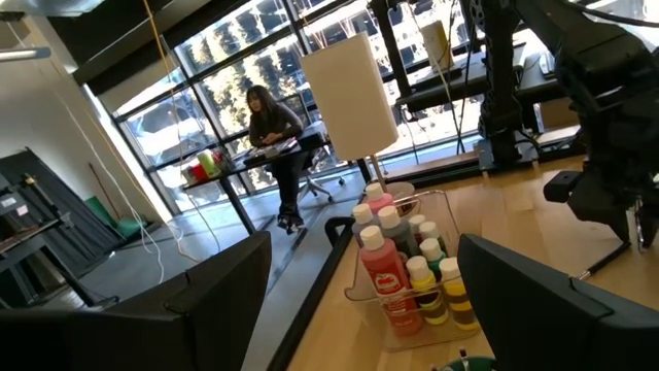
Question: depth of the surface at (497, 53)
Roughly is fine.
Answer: roughly 0.62 m

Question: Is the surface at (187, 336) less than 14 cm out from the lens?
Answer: yep

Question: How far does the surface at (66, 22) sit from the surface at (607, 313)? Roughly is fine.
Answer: roughly 5.19 m

